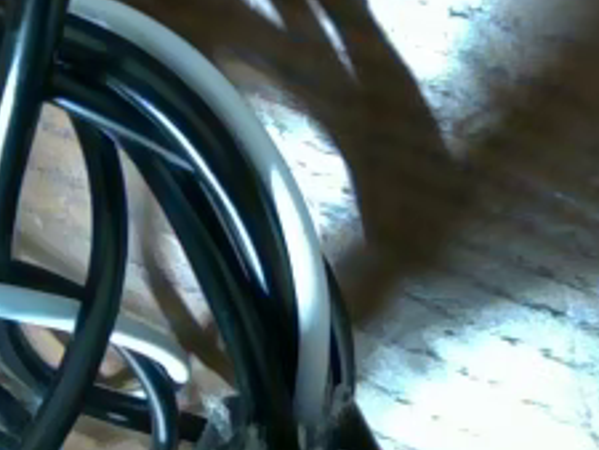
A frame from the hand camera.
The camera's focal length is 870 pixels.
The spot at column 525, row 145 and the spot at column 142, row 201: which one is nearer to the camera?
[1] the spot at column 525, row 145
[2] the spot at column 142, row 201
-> 1
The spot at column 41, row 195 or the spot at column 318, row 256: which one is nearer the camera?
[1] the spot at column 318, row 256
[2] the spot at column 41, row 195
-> 1
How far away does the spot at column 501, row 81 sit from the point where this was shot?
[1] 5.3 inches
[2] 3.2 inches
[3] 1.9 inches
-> 2
